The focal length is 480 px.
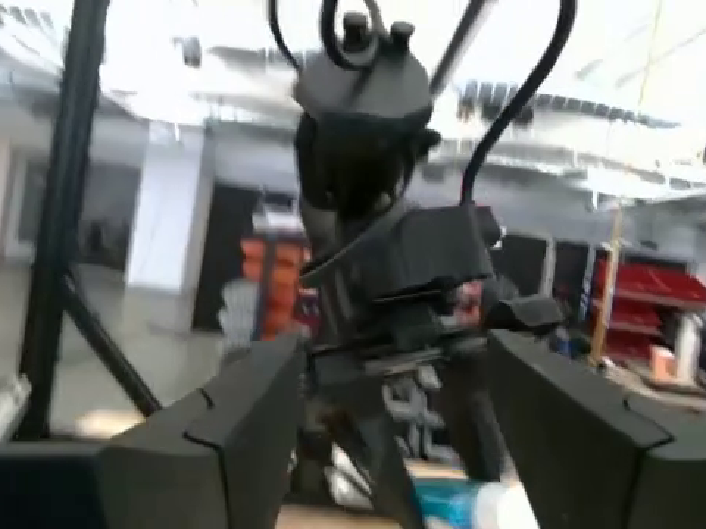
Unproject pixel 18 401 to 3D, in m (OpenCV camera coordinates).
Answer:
(-0.403, 0.166, 0.560)

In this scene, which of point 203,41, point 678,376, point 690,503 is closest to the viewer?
point 690,503

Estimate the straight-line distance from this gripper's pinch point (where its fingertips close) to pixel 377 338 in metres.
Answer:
0.132

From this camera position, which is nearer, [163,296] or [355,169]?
[355,169]

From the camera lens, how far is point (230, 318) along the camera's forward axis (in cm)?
258.2

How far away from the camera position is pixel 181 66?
3892mm

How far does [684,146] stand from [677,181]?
0.416 m

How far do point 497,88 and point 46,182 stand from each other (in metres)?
4.048

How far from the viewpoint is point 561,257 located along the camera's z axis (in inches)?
180.30

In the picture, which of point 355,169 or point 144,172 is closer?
point 355,169

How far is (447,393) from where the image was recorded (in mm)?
254

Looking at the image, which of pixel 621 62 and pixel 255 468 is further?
pixel 621 62

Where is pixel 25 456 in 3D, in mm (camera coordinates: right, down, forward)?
(-24, 14, 34)

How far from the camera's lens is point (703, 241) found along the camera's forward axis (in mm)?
4597

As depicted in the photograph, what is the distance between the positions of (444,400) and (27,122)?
459.9 cm

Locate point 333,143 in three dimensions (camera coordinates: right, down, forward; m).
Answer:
(-0.010, -0.058, 0.230)

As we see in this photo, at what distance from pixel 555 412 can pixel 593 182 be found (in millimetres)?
5142

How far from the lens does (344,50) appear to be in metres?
0.232

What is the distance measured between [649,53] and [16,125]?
488.3 centimetres

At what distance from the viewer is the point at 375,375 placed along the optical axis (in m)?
0.221

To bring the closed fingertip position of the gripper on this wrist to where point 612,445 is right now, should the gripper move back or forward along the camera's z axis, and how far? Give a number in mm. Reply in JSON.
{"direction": "back", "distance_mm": 46}

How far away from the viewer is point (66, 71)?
1.836 ft

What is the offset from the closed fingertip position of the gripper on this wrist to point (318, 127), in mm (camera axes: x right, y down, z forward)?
(-26, -85, 120)

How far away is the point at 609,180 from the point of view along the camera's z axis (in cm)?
460.0

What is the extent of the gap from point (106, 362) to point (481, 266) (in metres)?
0.533

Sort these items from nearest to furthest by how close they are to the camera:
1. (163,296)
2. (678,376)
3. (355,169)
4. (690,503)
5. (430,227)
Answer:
1. (690,503)
2. (430,227)
3. (355,169)
4. (678,376)
5. (163,296)

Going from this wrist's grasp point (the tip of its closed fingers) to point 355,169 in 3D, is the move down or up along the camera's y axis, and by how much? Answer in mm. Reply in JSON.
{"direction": "up", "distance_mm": 67}
